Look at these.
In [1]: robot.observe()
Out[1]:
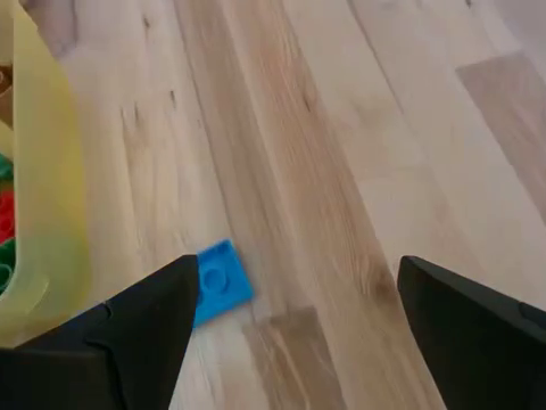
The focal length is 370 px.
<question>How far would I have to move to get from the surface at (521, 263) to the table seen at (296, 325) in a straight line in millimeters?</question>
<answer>Somewhere around 121 millimetres.</answer>
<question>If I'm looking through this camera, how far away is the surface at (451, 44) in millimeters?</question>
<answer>Around 245 millimetres.</answer>
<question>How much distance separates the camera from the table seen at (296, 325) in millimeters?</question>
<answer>Looks like 189 millimetres.</answer>
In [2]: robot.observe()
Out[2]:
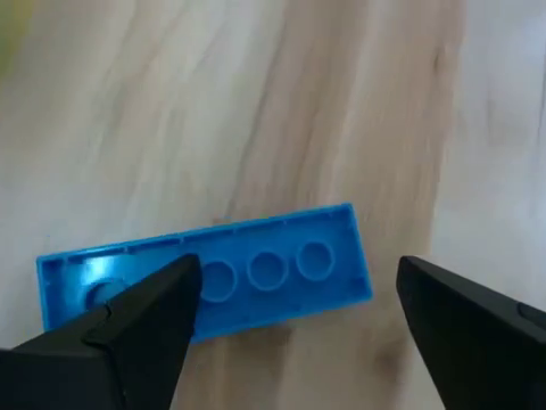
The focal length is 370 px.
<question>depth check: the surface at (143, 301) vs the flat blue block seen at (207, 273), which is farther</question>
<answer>The flat blue block seen at (207, 273) is further away.</answer>
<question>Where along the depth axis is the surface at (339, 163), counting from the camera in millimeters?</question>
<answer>125 millimetres from the camera.</answer>
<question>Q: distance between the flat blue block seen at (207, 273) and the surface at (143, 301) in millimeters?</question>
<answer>It's about 29 millimetres.</answer>
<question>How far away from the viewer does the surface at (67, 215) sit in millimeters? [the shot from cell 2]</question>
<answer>Depth: 106 millimetres.</answer>
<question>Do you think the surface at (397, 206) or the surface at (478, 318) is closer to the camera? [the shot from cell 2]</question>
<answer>The surface at (478, 318) is nearer.</answer>
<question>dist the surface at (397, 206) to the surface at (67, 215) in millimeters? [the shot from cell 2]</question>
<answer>Around 105 millimetres, point to point.</answer>
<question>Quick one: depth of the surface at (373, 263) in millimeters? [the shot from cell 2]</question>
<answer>Around 123 millimetres.</answer>
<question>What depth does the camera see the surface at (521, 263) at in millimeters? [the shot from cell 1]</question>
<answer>190 millimetres, roughly.</answer>
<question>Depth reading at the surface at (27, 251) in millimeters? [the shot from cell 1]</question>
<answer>Approximately 152 millimetres.</answer>
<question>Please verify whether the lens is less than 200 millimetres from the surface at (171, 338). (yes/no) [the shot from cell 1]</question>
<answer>yes</answer>
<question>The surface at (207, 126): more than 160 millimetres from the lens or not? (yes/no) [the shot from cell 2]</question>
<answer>no</answer>
